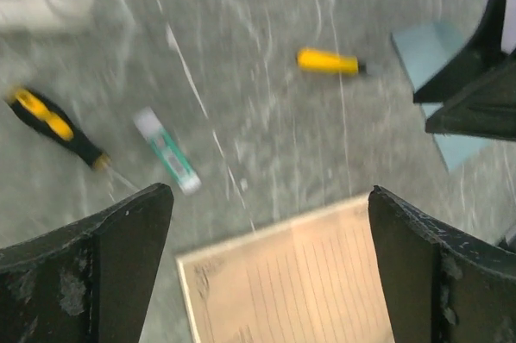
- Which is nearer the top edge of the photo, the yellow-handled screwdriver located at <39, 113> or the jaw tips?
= the yellow-handled screwdriver located at <39, 113>
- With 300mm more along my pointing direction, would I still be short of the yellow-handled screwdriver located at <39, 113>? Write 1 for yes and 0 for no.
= 0
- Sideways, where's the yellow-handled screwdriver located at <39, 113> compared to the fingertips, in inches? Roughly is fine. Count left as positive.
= +7
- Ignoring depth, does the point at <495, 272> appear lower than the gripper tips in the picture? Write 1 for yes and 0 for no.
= 1
